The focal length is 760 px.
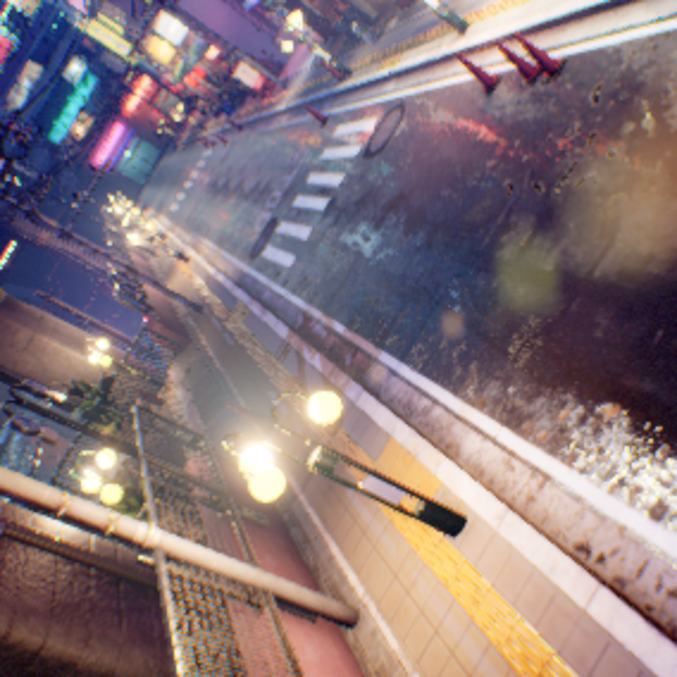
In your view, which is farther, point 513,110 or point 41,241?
point 41,241

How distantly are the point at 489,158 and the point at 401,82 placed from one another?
7.07m

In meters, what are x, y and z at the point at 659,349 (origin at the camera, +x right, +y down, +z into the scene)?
(2.78, 0.10, 6.34)

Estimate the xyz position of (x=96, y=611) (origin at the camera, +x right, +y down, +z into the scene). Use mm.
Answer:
(-2716, 3129, 8968)

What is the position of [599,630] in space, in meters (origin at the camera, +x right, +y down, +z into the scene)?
(1.86, 2.07, 5.19)

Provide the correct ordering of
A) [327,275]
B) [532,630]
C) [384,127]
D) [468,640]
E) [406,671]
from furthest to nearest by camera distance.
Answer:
[384,127] → [327,275] → [406,671] → [468,640] → [532,630]

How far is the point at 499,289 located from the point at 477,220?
1811 mm

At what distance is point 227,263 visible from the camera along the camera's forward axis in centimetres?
2437

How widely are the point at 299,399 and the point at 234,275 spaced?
35.0ft

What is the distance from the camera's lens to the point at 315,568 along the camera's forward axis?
9.11 meters

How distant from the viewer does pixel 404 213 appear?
43.6 feet

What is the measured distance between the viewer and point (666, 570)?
17.0 feet

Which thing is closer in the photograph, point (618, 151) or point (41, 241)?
point (618, 151)

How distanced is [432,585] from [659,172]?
4.71 m

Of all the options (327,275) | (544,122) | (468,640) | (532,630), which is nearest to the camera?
(532,630)

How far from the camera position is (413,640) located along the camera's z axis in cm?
693

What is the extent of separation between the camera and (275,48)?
113ft

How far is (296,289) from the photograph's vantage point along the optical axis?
16542 millimetres

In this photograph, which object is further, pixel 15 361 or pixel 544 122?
pixel 15 361

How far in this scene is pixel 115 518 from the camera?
6923 mm

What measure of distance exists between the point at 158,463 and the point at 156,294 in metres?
19.1

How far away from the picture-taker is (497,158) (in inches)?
438

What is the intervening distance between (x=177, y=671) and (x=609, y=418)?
397cm
